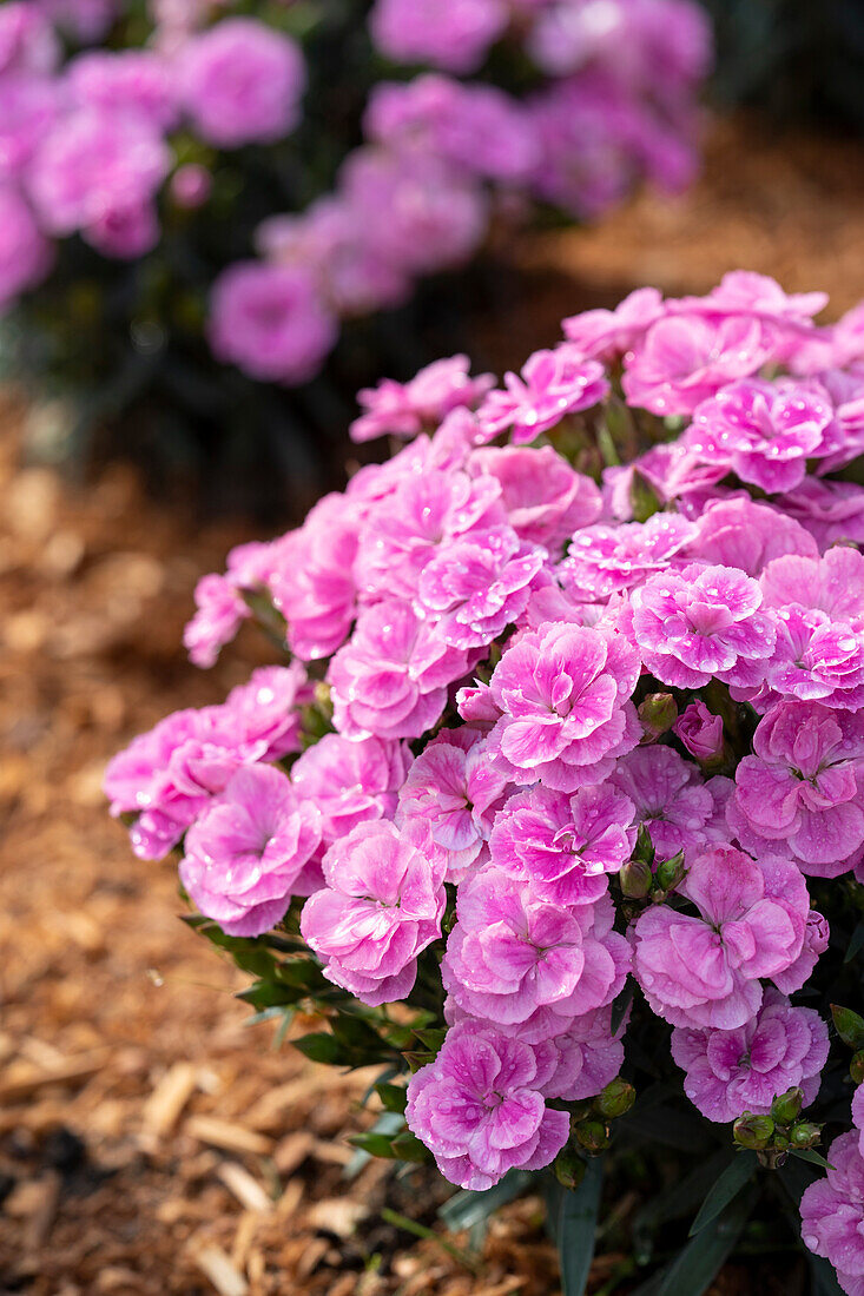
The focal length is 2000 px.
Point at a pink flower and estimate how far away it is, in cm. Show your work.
Pixel: (376, 910)
Edge pixels: (357, 997), (391, 825)
Size in the image = sqrt((391 - 357)^2 + (997 - 825)^2) = 175 px
Actual size: about 3.7 cm
Depth = focal length * actual size / size in the image = 2000 * 3.7 / 175 = 42.3 cm
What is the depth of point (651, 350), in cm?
48.8
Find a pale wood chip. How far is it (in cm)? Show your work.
Pixel: (228, 1136)
Edge pixels: (185, 1124), (271, 1149)
Size in the image = sqrt((271 - 185)^2 + (1149 - 1124)^2) = 90 px
Actual size: about 2.7 cm
Depth = focal length * actual size / size in the image = 2000 * 2.7 / 90 = 60.0 cm
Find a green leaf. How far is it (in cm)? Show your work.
Pixel: (481, 1202)
Edge pixels: (443, 1221), (529, 1177)
Size in the image = sqrt((529 - 443)^2 + (1221 - 1177)^2) = 97 px
Actual size: about 2.3 cm
Depth = focal length * actual size / size in the image = 2000 * 2.3 / 97 = 47.4 cm
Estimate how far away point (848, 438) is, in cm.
46.3
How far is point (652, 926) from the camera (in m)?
0.41
